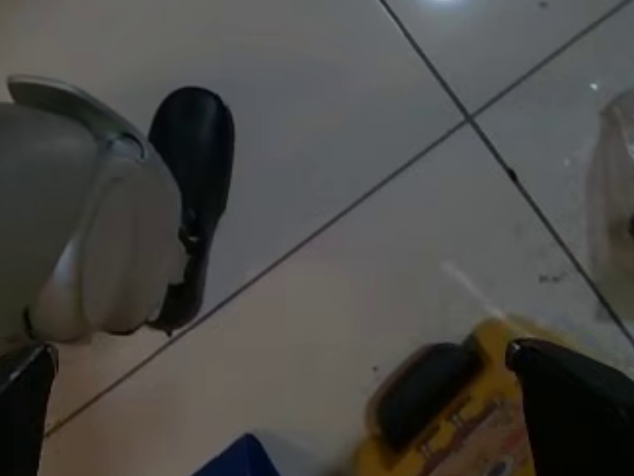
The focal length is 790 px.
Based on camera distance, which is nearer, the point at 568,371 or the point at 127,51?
the point at 568,371

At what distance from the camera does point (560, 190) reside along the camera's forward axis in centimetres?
63.5

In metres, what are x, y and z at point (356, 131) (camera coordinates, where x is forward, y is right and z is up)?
(0.631, 0.028, 0.085)

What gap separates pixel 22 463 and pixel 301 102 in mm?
548

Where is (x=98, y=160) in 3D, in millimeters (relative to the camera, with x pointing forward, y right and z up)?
(282, -80, 29)

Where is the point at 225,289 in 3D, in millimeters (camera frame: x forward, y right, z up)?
(642, -76, -41)

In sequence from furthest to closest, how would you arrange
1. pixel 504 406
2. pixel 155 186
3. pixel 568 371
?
pixel 504 406 → pixel 155 186 → pixel 568 371

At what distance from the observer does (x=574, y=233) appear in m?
0.638

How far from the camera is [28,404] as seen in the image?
0.099 metres

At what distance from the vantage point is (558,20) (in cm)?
62.0

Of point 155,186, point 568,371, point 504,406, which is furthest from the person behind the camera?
point 504,406

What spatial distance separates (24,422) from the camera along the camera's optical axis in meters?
0.097

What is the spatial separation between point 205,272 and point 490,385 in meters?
0.229

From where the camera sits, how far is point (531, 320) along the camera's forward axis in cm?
65.2

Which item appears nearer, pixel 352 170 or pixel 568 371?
pixel 568 371

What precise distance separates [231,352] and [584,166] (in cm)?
31.0

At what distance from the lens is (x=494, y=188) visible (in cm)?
64.0

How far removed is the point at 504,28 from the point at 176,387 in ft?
1.261

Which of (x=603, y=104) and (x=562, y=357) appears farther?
(x=603, y=104)

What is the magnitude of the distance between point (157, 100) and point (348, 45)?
0.512 feet

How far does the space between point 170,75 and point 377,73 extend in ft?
0.532

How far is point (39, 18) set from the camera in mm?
600

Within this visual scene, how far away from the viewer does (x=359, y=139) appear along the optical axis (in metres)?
0.632
